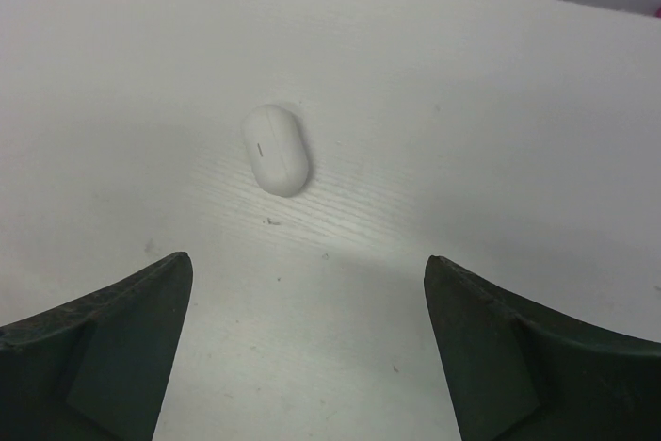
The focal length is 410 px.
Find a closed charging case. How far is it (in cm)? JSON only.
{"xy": [276, 148], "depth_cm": 28.6}
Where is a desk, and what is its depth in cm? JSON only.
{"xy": [530, 130], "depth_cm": 27.0}
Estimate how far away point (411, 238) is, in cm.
28.3
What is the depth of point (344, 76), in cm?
29.7
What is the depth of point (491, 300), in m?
0.098
